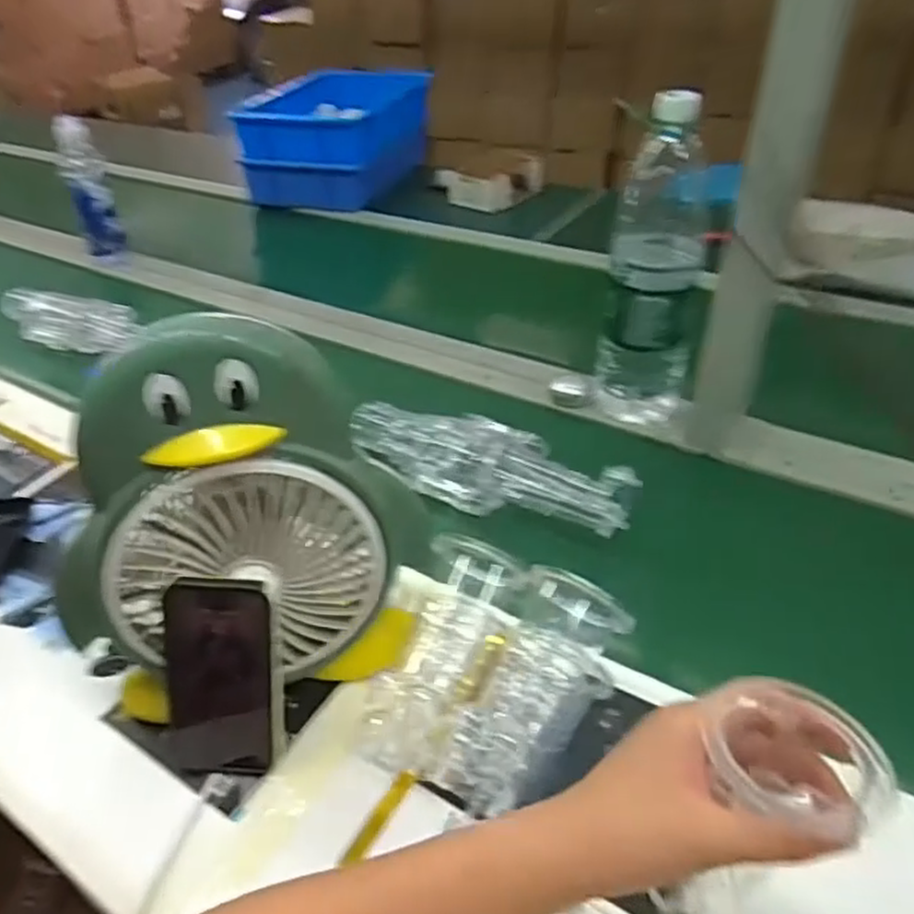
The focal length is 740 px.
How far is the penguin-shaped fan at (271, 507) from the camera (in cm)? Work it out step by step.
Edges: (166, 317), (164, 723)
Actual size: about 27.6 cm
Size in the image = sqrt((166 - 164)^2 + (723 - 317)^2) = 406 px
Distance from the camera = focal length * actual size / size in the image = 740 * 27.6 / 406 = 50.3 cm
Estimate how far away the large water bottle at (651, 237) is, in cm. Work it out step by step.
Edges: (678, 88), (634, 423)
Actual size: about 34.5 cm
Size in the image = sqrt((678 - 634)^2 + (423 - 88)^2) = 338 px
Distance from the camera = focal length * actual size / size in the image = 740 * 34.5 / 338 = 75.5 cm
